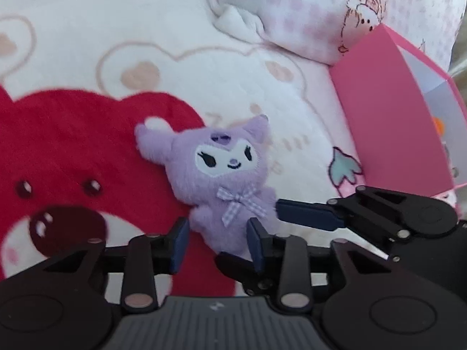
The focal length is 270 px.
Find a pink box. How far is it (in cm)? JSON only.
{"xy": [395, 96], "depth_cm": 23.3}
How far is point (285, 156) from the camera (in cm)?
24.7
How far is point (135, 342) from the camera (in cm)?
4.3
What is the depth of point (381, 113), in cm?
25.5
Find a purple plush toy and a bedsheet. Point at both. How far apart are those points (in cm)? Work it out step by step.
Purple plush toy: at (217, 170), depth ≈ 17.0 cm
Bedsheet: at (45, 69), depth ≈ 17.8 cm
Offset across the image ≈ 16.4 cm
Depth offset = 17.8 - 17.0 = 0.8 cm
Total distance = √(offset across the image² + depth offset²) = √(16.4² + 0.8²) = 16.4 cm
